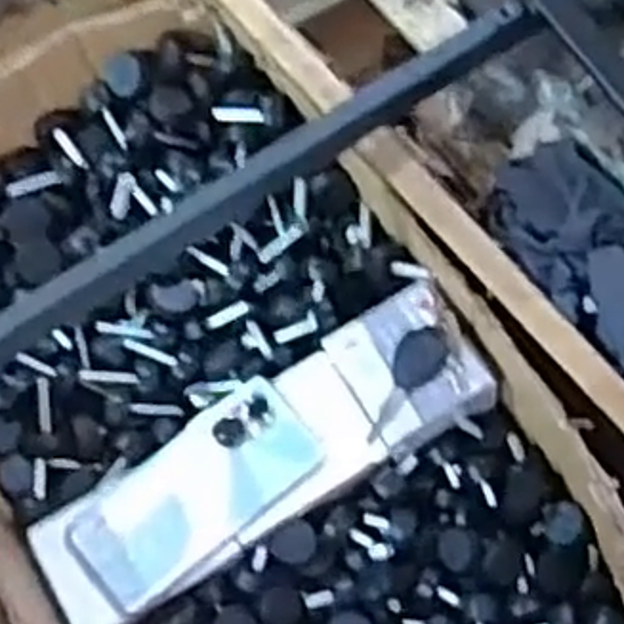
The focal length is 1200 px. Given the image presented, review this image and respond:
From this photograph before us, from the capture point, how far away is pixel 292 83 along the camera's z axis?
2.517 ft

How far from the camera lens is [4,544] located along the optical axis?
0.774 metres

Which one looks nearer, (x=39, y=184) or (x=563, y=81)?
(x=563, y=81)

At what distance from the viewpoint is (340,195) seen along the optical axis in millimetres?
828

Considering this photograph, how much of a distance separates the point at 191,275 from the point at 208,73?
13.9 centimetres

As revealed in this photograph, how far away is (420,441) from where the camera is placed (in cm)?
77.9

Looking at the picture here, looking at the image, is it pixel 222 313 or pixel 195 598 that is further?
pixel 222 313

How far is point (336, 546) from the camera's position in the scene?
2.502 feet

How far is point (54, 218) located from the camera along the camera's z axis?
2.913 ft

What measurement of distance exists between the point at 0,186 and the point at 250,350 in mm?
211

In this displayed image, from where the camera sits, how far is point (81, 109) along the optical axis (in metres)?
0.882

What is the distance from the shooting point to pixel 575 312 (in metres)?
0.682

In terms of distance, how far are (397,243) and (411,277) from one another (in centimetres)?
3.2

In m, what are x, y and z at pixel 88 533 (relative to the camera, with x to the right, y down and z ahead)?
(-0.141, 0.141, 0.783)

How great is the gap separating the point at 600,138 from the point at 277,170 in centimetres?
19.4

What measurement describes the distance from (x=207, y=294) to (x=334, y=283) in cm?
9.1

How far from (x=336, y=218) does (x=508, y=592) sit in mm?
278

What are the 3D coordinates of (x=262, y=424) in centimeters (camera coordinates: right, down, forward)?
(-3.1, 7.2, 77.7)

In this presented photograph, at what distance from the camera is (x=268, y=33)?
782 millimetres

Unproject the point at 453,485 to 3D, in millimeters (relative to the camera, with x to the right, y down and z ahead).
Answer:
(91, 112, 767)

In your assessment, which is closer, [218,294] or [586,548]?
[586,548]
